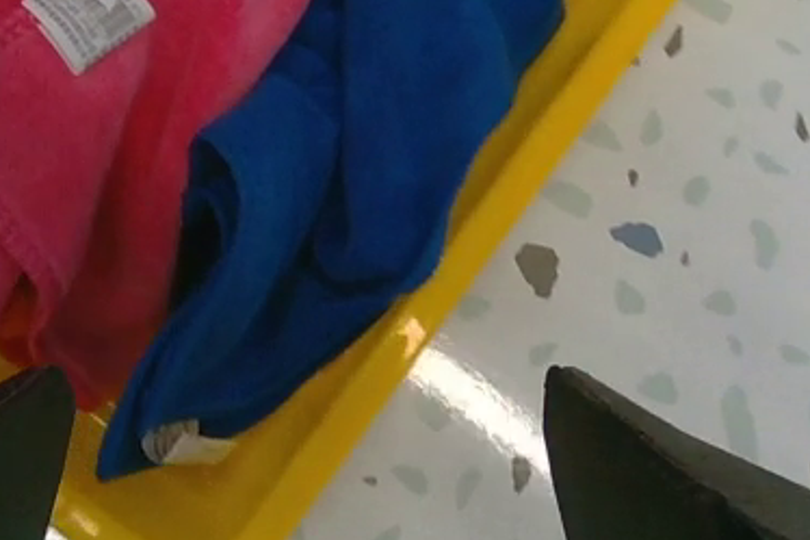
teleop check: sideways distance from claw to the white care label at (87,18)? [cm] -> 5.0 cm left
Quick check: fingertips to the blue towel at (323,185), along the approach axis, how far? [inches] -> 3.4 in
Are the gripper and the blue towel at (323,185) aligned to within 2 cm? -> No
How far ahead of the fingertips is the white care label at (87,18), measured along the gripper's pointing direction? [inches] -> 3.3 in
